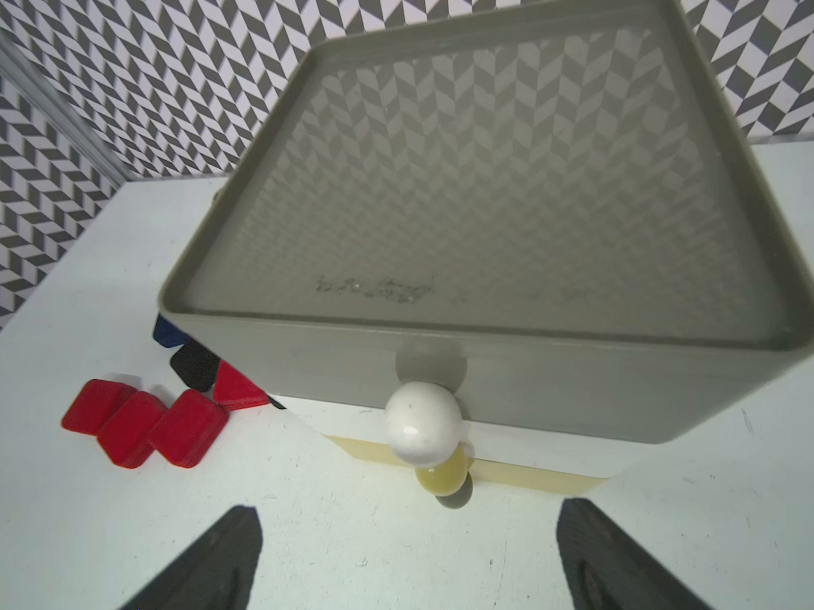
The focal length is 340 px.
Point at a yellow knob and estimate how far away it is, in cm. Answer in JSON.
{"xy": [442, 476], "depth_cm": 17.7}
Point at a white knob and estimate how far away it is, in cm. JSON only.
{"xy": [424, 423], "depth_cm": 11.5}
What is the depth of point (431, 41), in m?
0.189
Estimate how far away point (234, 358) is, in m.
0.142
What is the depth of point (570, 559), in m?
0.086
